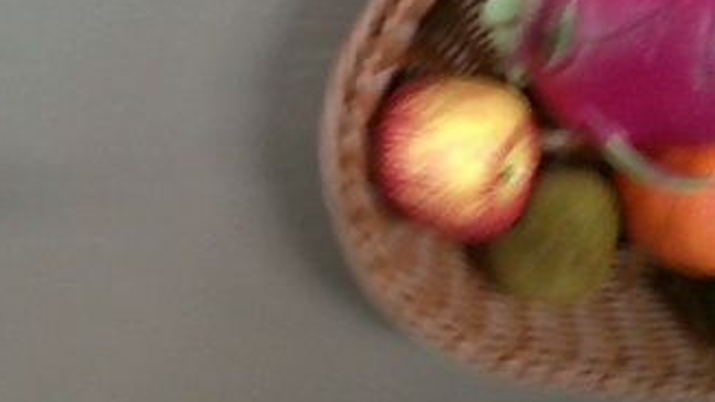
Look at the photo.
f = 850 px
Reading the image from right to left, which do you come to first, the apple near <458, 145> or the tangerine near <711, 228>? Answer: the tangerine
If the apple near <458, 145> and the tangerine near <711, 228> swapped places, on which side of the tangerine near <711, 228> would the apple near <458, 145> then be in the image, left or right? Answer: right
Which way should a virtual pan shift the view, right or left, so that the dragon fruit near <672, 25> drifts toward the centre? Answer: right
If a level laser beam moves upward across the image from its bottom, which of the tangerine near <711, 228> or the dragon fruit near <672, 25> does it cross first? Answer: the tangerine
